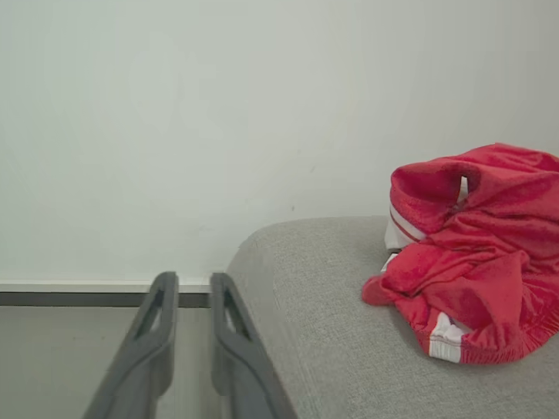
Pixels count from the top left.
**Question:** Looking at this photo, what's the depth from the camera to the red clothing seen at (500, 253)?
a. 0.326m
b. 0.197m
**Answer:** a

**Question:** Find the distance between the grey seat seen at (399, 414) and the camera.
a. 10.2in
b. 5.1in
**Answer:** a

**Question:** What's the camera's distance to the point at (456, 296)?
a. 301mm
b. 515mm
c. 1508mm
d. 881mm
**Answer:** a

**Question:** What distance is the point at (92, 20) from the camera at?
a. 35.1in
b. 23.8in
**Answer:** b

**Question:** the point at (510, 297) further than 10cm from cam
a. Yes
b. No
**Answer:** a

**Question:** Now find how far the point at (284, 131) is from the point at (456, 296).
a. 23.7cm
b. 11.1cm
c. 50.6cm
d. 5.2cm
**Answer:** c

